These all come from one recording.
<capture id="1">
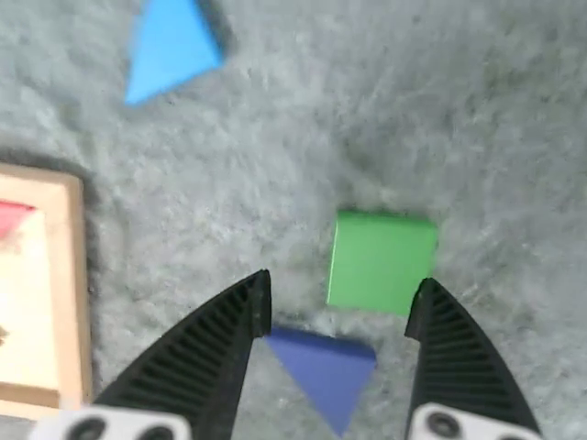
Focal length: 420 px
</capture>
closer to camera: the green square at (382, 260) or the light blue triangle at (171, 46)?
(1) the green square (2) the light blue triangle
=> 2
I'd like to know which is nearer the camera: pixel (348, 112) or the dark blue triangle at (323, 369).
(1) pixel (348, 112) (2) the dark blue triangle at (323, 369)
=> 1
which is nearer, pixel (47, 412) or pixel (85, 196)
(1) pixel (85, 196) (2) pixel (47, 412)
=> 1
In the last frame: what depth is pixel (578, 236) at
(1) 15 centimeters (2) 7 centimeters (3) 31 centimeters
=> 1
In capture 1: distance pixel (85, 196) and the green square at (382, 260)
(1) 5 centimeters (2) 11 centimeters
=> 2
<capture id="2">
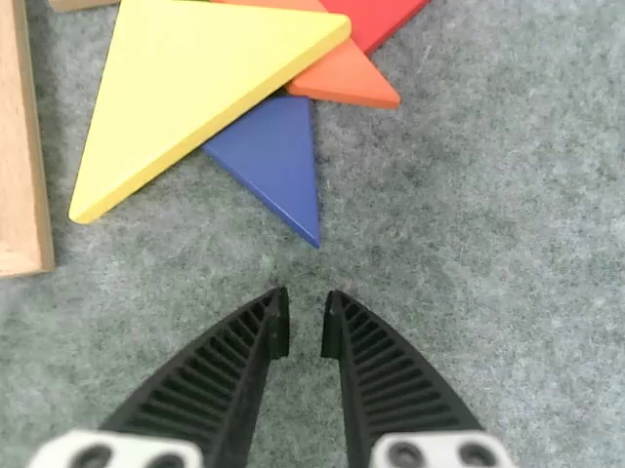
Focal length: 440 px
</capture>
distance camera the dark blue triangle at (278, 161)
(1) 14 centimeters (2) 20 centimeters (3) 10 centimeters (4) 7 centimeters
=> 1
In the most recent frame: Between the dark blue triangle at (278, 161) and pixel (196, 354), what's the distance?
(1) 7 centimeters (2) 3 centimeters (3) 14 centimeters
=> 1
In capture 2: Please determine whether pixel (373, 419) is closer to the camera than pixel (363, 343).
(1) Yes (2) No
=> 1
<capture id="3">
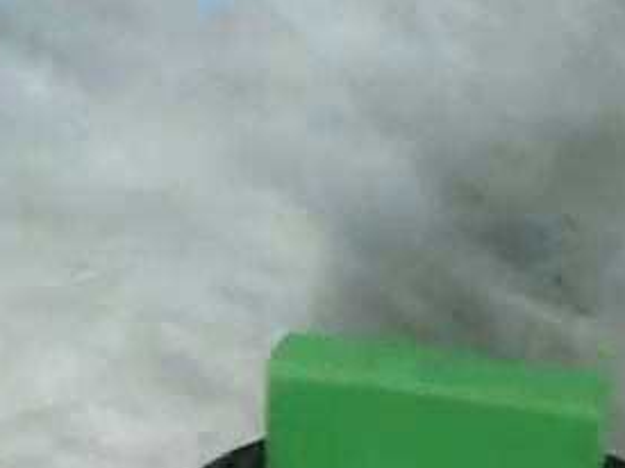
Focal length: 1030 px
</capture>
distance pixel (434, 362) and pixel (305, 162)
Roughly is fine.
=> 3 centimeters
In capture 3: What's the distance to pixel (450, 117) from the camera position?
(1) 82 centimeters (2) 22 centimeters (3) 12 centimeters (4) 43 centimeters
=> 3
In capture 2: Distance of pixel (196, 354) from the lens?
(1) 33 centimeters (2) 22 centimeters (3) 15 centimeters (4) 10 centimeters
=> 4
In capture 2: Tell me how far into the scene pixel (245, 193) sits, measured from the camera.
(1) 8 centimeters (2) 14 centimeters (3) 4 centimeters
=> 2
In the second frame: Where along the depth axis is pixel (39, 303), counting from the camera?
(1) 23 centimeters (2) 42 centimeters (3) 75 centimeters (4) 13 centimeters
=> 4
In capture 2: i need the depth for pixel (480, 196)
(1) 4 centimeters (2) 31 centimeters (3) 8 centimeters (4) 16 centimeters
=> 4
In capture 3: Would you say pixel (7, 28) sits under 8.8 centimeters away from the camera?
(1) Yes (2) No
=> 2
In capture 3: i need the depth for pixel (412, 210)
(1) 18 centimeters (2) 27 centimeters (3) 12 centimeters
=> 3
